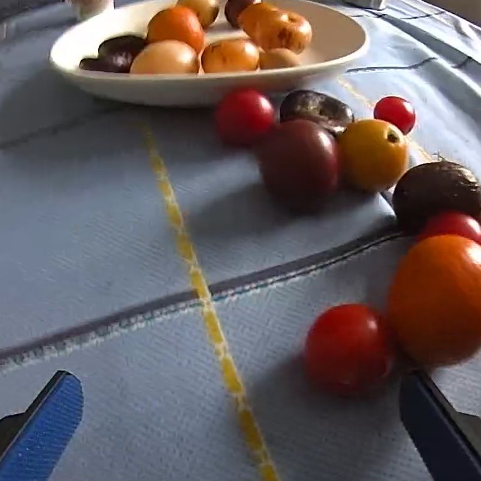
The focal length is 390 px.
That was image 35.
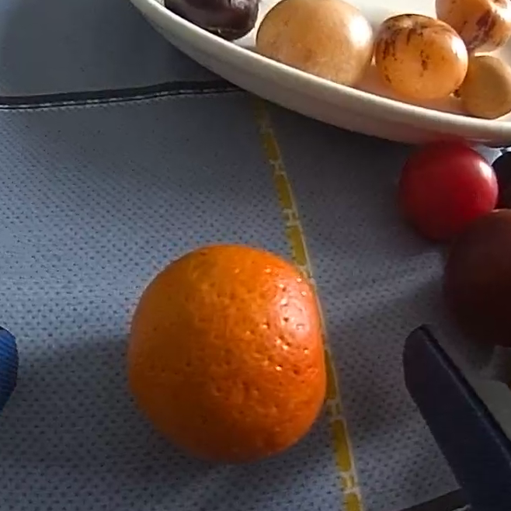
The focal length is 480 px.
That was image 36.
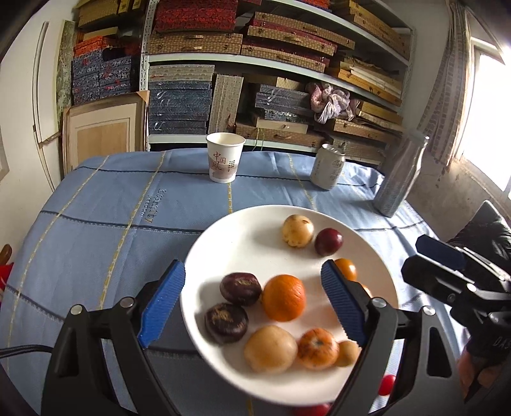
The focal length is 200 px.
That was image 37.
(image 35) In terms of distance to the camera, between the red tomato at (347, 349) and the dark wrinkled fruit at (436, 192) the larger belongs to the dark wrinkled fruit.
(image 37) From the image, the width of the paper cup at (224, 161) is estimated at 6.1cm.
